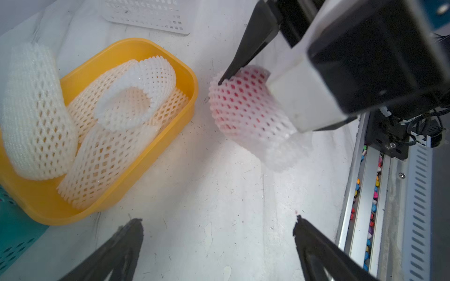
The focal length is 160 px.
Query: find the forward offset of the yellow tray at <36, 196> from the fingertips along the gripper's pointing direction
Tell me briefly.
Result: Estimated 2.7 inches.
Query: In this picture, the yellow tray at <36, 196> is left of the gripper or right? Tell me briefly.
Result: The yellow tray at <36, 196>? left.
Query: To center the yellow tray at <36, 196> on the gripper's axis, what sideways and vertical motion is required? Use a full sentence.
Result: It's 8.2 inches to the left and 1.8 inches down in the gripper's frame.
